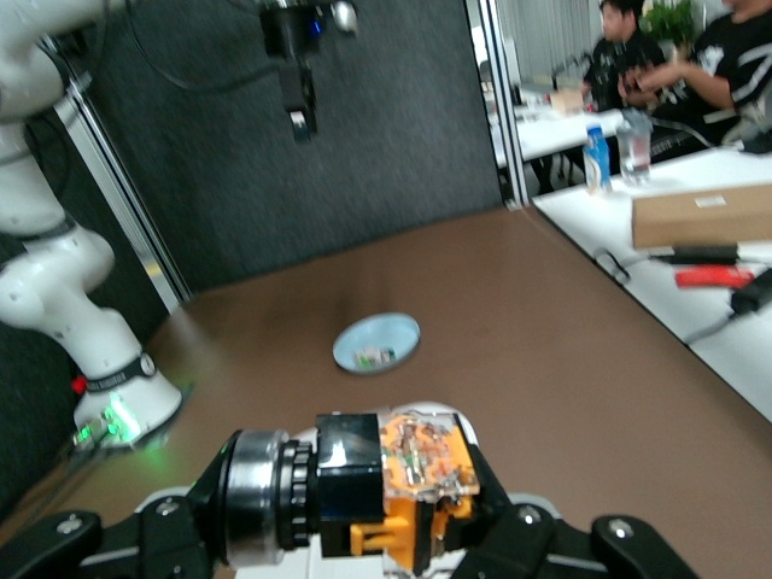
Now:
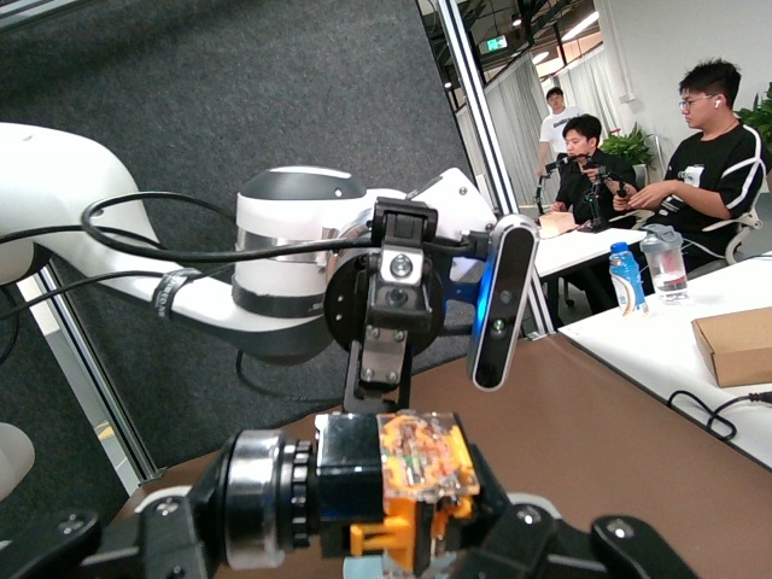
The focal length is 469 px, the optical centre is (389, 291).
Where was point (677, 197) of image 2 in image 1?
[688, 83]
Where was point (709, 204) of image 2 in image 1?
[716, 93]
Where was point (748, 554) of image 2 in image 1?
[597, 345]
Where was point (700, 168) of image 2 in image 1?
[720, 53]
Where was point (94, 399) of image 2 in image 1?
[138, 233]
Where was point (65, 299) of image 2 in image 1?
[108, 145]
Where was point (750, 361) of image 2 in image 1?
[661, 231]
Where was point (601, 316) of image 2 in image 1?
[570, 192]
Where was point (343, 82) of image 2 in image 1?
out of view
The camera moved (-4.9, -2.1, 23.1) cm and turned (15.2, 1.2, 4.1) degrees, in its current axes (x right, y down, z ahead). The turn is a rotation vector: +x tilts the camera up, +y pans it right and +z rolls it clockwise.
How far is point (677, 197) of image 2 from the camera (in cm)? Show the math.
Match in image 1: (688, 83)
Lens distortion: small
Corrected for the turn = (688, 83) rotated by (-15.2, -1.2, -4.1) degrees = (641, 203)
Shift in x = 641 - 677 = -36 px
Pixels from centre = 641 - 389 = 252 px
Depth = (focal length × move right - pixels from centre × move ahead) / shift = (469 × (-4.9) - 252 × 23.1) / (-36) = (-2298.1 - 5821.2) / (-36) = -8119.3 / (-36) = 225.5 cm
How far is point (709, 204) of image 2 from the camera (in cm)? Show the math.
Match in image 1: (716, 93)
Lens distortion: small
Corrected for the turn = (716, 93) rotated by (-15.2, -1.2, -4.1) degrees = (668, 209)
Shift in x = 668 - 709 = -41 px
Pixels from centre = 668 - 389 = 279 px
Depth = (focal length × move right - pixels from centre × move ahead) / shift = (469 × (-4.9) - 279 × 23.1) / (-41) = (-2298.1 - 6444.9) / (-41) = -8743 / (-41) = 213.2 cm
